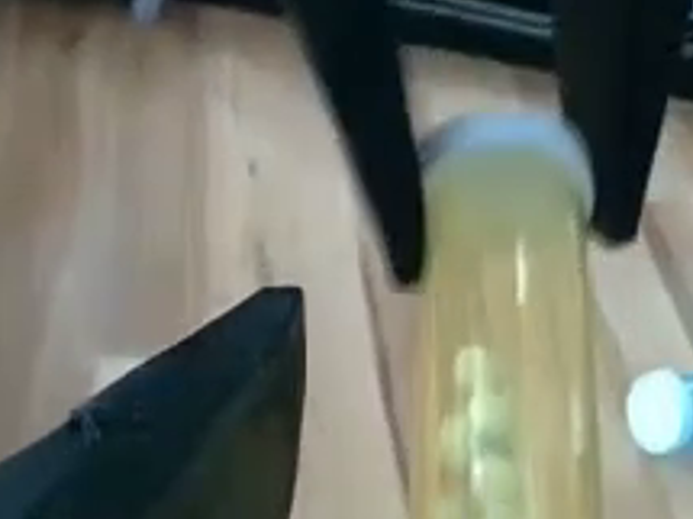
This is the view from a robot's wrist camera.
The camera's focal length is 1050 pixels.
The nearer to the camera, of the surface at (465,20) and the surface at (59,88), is the surface at (59,88).
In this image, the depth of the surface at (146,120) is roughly 400mm.
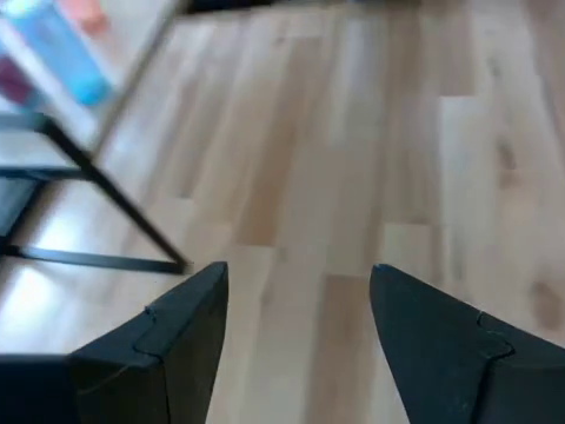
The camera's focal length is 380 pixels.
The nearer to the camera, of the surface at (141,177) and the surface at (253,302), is the surface at (253,302).
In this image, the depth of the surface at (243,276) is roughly 308mm.
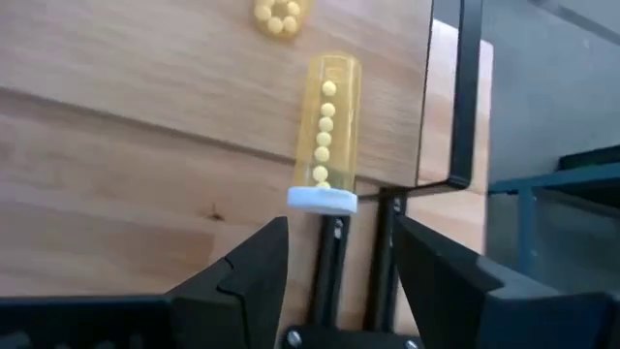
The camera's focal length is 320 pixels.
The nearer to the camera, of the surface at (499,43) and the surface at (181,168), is the surface at (181,168).
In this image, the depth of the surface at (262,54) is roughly 136mm.
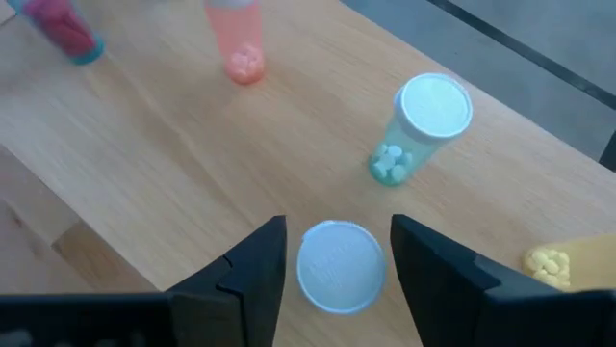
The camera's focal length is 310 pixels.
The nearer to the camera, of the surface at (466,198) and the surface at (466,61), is the surface at (466,198).
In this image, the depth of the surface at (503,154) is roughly 178mm.
